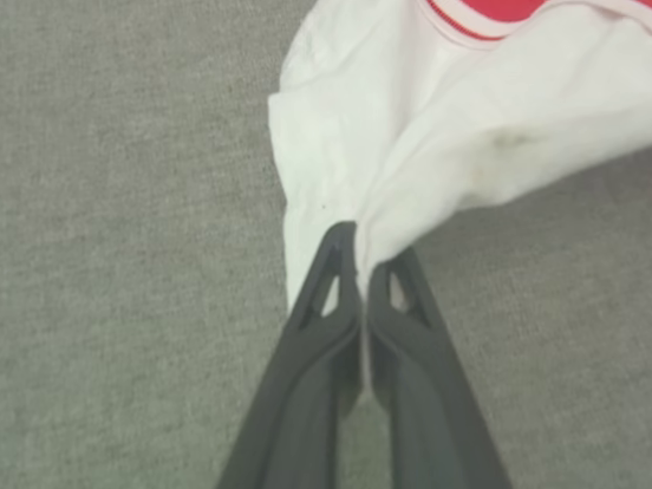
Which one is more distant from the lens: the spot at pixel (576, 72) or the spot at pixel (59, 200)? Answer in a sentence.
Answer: Of the pair the spot at pixel (576, 72) and the spot at pixel (59, 200), the one farther out is the spot at pixel (59, 200).
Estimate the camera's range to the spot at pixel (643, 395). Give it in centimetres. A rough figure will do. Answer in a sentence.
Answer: The range from the camera to the spot at pixel (643, 395) is 14 cm.
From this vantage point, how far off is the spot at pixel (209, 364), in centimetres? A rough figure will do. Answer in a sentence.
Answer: Measured from the camera, the spot at pixel (209, 364) is 15 cm away.
